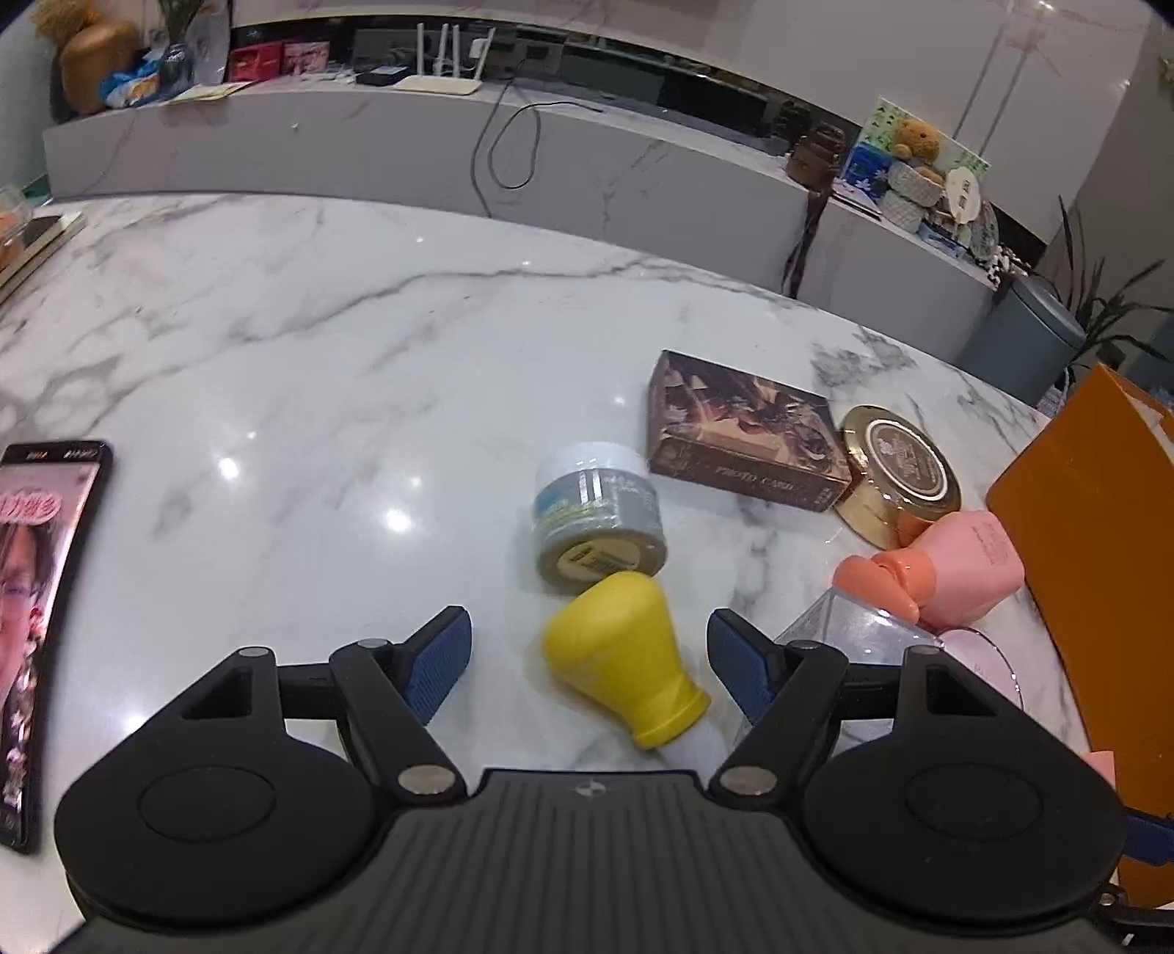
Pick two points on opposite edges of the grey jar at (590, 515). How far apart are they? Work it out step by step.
Real size ≈ 3.9 cm
Endpoints: (533, 527), (658, 503)
Size in the image = √((658 - 533)² + (527 - 503)²) = 127 px
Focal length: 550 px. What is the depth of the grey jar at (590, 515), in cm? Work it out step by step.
Distance from the camera = focal length × real size / size in the image = 550 × 3.9 / 127 = 16.9 cm
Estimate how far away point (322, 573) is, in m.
0.163
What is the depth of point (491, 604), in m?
0.171
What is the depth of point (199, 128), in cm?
96.5
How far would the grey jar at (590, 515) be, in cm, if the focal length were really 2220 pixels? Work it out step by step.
Distance from the camera = focal length × real size / size in the image = 2220 × 3.9 / 127 = 68.2 cm
